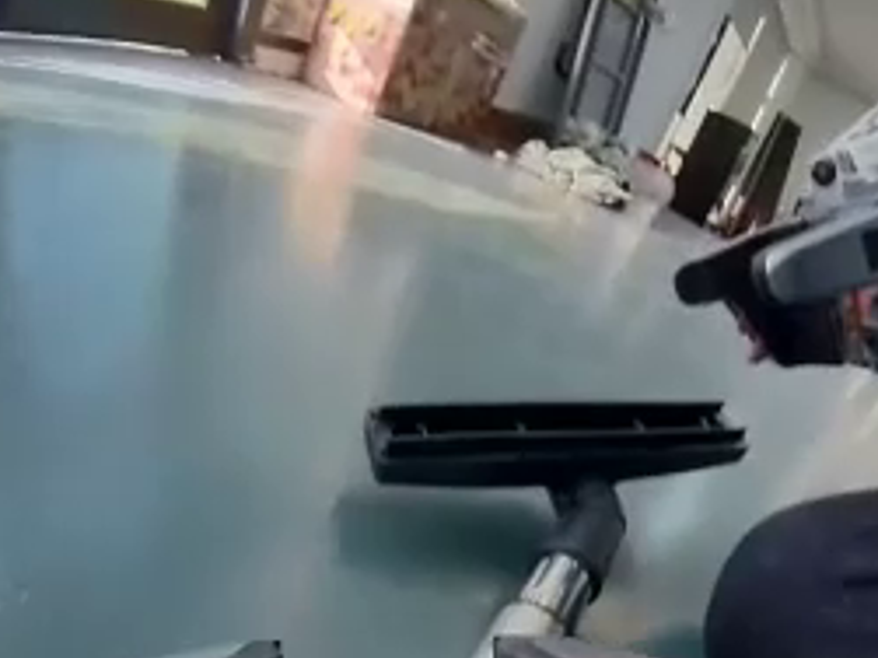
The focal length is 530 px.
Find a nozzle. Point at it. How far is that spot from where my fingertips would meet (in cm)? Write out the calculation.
Where the fingertips would meet: at (416, 627), depth ≈ 11.0 cm
Nozzle: at (550, 439), depth ≈ 29.0 cm
Ahead = object depth − fingertip depth = 29.0 − 11.0 = 18.0 cm
Right of the fingertips ≈ 8.9 cm
Down from the fingertips ≈ -2.2 cm
Total distance = √(ahead² + right² + down²) = √(18.0² + 8.9² + (-2.2)²) = 20.2 cm
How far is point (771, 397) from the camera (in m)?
0.741
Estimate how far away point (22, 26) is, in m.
1.092
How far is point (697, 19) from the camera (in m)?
2.724
